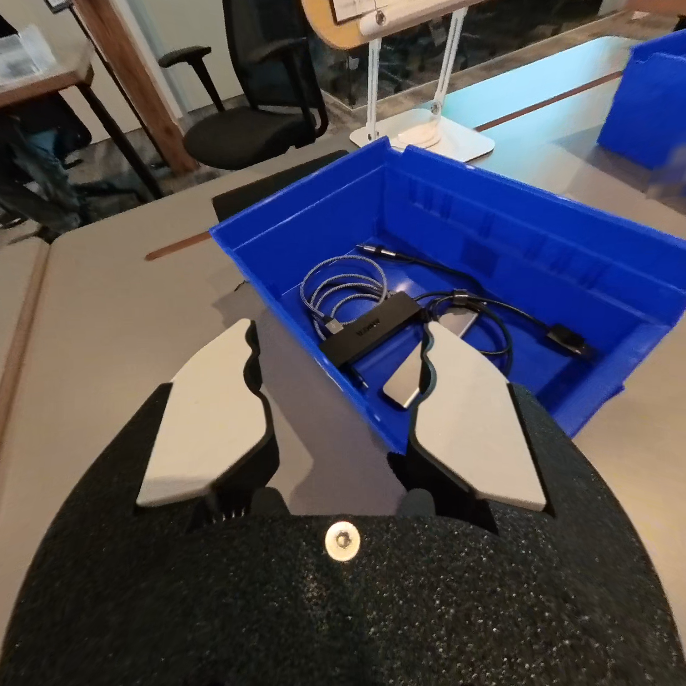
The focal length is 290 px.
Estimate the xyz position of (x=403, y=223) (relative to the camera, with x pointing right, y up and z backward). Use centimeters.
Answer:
(7.3, 14.2, -34.3)

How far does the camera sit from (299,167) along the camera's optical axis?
509 mm

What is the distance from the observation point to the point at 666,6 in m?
0.557

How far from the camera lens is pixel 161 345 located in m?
0.323

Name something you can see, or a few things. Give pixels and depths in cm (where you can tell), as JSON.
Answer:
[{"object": "instruction board stand", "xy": [427, 137], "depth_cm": 48.2}, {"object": "silver hub", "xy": [412, 374]}, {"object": "black hub", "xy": [371, 328], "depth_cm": 26.9}, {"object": "blue bin", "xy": [549, 237], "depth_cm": 22.6}, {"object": "braided grey cable", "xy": [343, 287]}, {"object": "table", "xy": [111, 334], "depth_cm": 34.5}]

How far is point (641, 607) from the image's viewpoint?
45 mm

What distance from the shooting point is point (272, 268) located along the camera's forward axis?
1.012ft

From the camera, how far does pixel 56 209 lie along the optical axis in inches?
64.49

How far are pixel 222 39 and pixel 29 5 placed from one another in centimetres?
135.3

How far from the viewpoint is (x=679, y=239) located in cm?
17.2

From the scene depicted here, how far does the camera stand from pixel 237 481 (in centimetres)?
6.4

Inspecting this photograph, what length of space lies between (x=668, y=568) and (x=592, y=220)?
0.724ft

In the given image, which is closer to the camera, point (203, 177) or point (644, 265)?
point (644, 265)

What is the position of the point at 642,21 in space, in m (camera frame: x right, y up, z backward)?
(2.663, 2.860, -2.558)

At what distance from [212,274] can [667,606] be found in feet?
1.385

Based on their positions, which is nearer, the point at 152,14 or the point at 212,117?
the point at 212,117

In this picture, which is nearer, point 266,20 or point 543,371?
point 543,371

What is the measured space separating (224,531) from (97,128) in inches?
162.54
